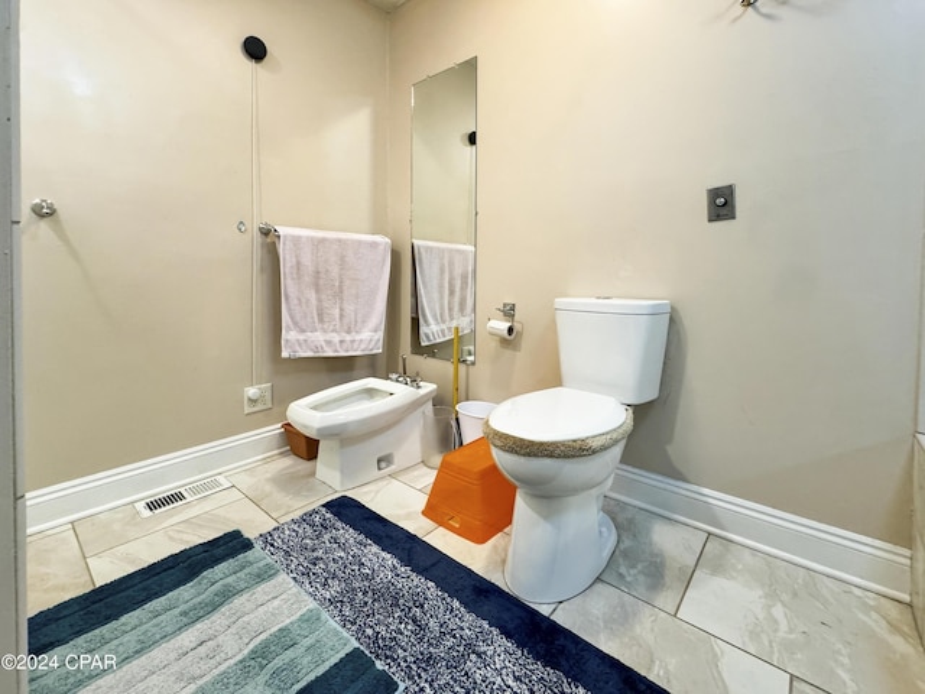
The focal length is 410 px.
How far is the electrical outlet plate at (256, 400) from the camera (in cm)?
190.2
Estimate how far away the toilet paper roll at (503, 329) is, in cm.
179.1
